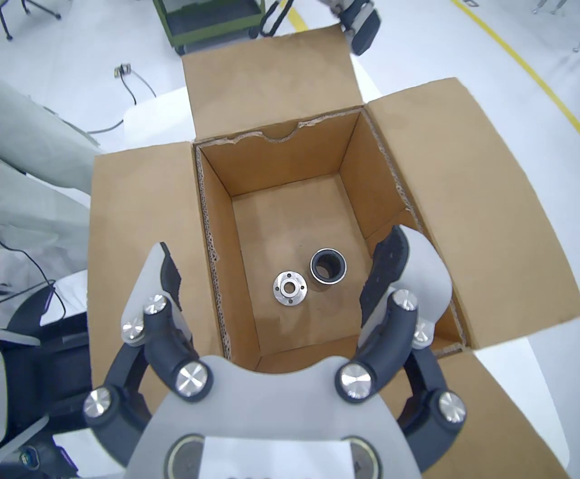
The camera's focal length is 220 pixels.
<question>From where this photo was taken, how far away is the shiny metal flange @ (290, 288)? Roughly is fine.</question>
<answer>About 0.37 m.</answer>
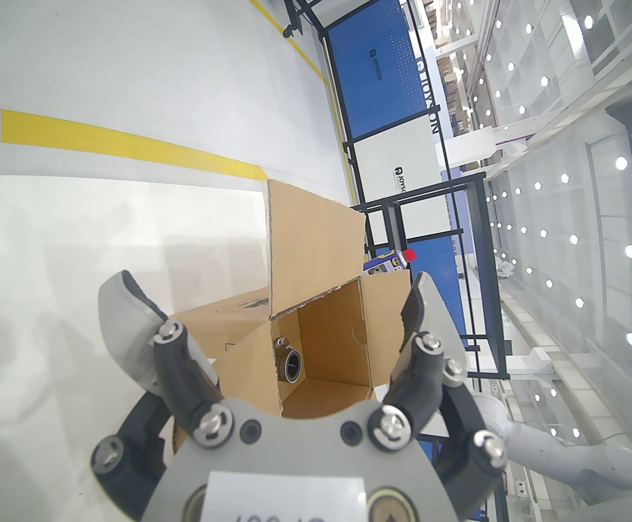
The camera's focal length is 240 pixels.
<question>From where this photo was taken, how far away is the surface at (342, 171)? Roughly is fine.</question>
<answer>About 2.81 m.</answer>
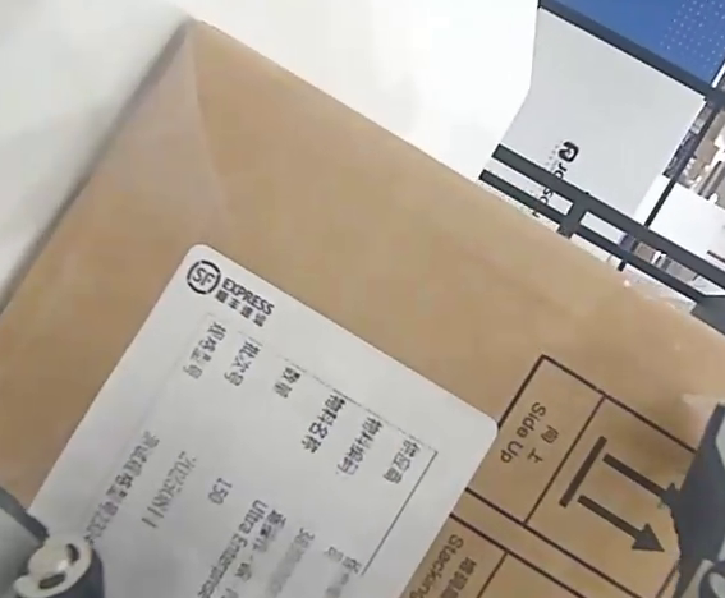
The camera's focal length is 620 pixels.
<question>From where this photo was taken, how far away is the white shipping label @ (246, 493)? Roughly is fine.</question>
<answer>About 0.12 m.</answer>
